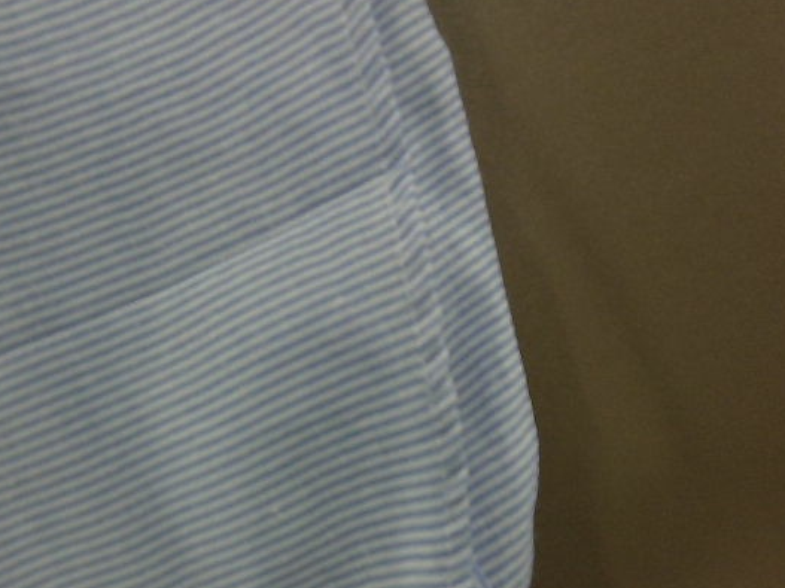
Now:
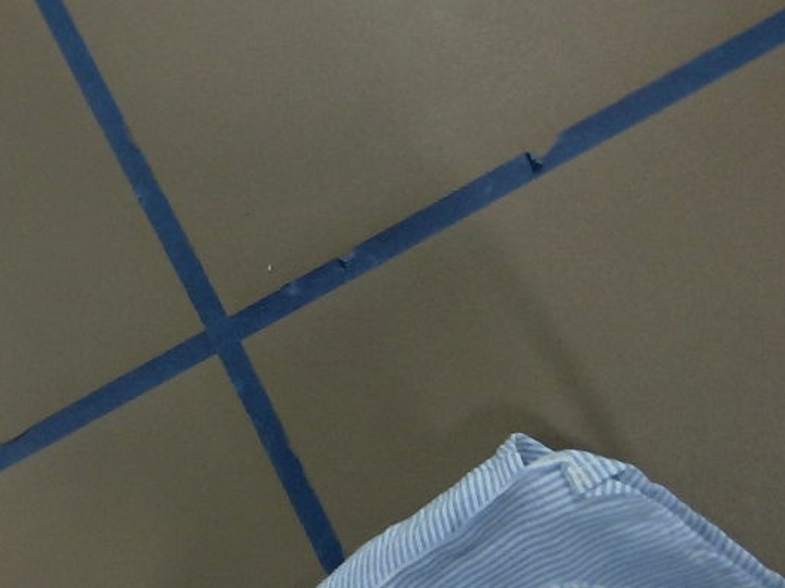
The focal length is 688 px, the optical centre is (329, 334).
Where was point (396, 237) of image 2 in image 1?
out of view
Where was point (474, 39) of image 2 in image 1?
out of view
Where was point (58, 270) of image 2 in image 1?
out of view
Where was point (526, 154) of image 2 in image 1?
out of view
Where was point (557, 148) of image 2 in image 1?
out of view
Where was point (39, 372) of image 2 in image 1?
out of view
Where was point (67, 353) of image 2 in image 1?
out of view
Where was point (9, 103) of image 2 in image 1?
out of view
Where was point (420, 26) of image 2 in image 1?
out of view
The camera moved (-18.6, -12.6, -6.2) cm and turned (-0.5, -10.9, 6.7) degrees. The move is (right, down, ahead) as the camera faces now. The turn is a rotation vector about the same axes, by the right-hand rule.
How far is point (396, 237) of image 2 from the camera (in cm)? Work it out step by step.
Match in image 1: out of view, so can't triangulate
Depth by eye ≈ 24.0 cm
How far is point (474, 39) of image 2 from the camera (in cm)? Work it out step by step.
Match in image 1: out of view, so can't triangulate
Depth by eye ≈ 23.6 cm
